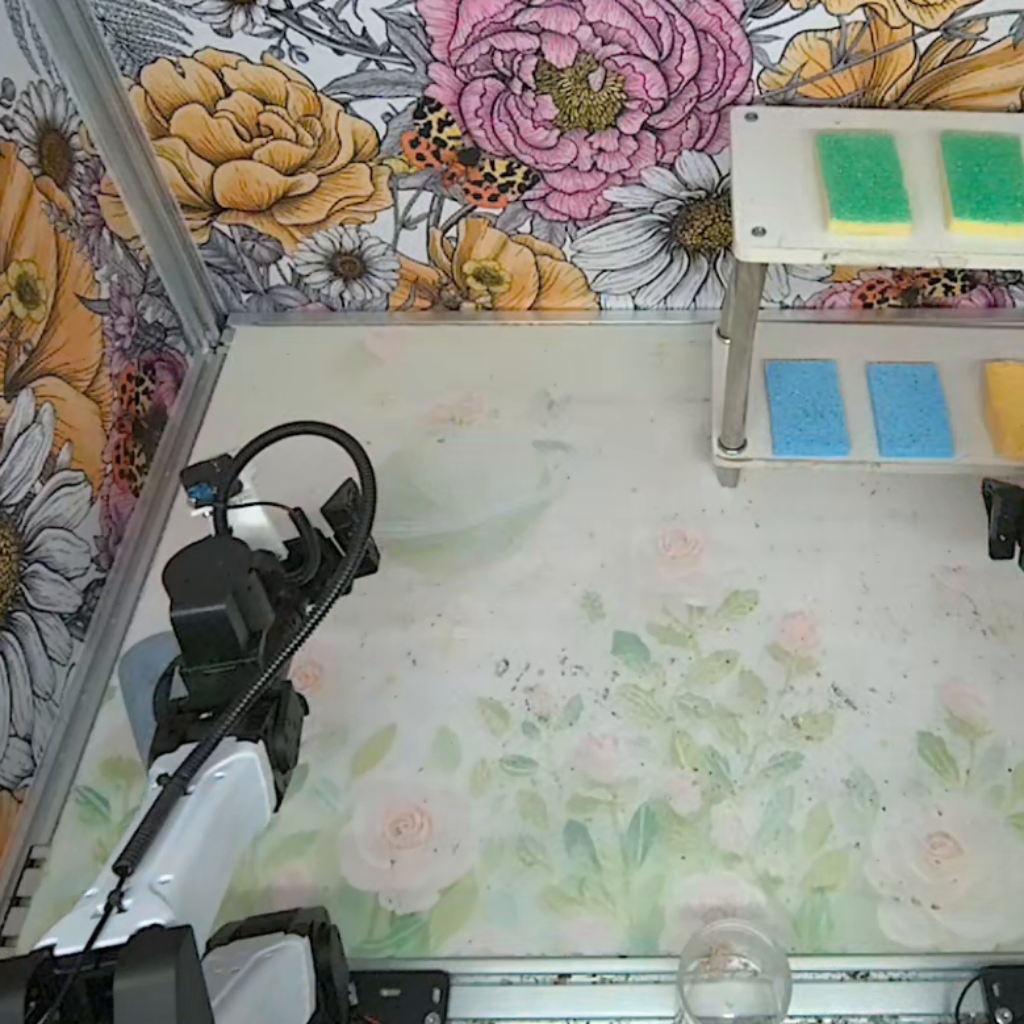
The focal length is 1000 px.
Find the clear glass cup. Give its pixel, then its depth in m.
(734, 982), 0.783 m
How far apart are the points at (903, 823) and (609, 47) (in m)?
0.785
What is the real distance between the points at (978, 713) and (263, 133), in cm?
94.2
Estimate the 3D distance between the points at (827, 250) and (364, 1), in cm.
53.2
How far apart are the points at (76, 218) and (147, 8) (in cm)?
22.0
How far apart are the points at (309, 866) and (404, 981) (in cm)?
12.8
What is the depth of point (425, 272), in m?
1.242
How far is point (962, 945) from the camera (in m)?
0.789
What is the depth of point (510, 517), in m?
1.072
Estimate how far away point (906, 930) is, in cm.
80.4
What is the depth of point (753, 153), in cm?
89.1
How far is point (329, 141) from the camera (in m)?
1.099
